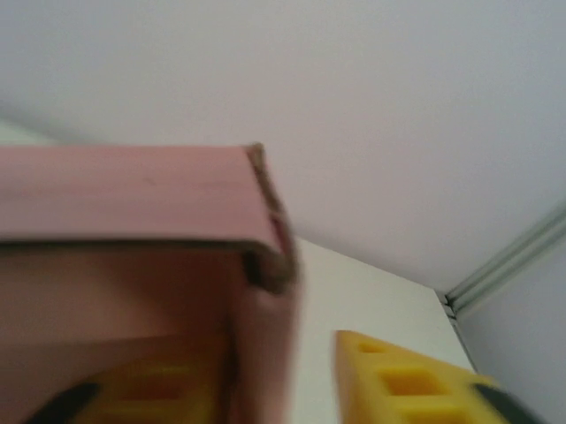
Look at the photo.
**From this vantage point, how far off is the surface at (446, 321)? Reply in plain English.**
57 cm or so.

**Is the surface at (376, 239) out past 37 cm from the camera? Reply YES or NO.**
YES

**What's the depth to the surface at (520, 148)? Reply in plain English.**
The surface at (520, 148) sits about 49 cm away.

